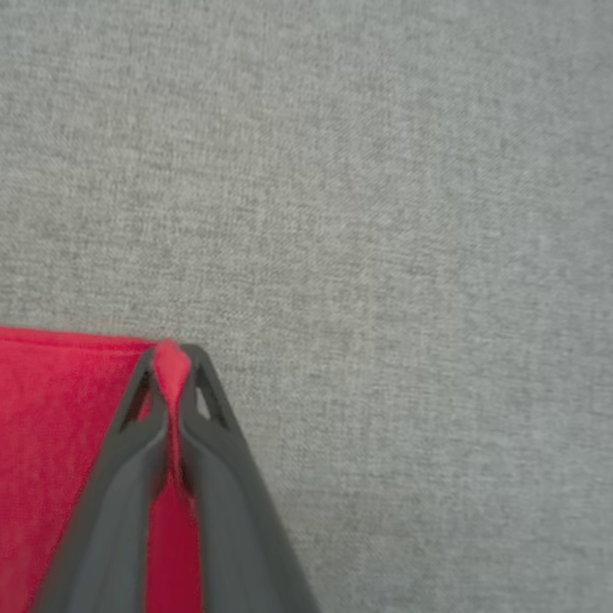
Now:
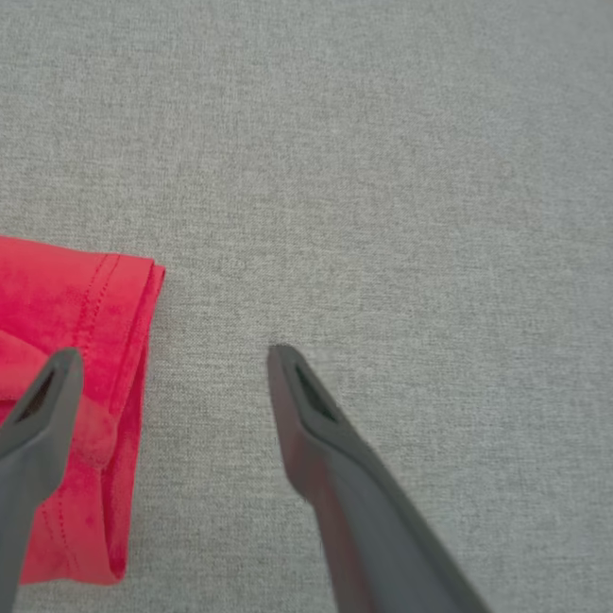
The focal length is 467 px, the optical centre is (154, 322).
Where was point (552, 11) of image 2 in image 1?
out of view
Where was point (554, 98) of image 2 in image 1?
out of view
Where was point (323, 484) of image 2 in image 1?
on the gripper
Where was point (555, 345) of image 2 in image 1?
out of view
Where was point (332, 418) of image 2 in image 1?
on the gripper
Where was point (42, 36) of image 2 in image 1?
out of view
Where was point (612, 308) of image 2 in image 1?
out of view
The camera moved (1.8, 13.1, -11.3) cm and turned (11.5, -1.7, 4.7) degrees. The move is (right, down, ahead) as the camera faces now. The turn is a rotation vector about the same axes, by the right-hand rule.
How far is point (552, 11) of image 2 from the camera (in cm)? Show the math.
Same point in image 1: out of view, so can't triangulate
Depth ≈ 27.1 cm
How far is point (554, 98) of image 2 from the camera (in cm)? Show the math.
Same point in image 1: out of view, so can't triangulate
Depth ≈ 24.2 cm
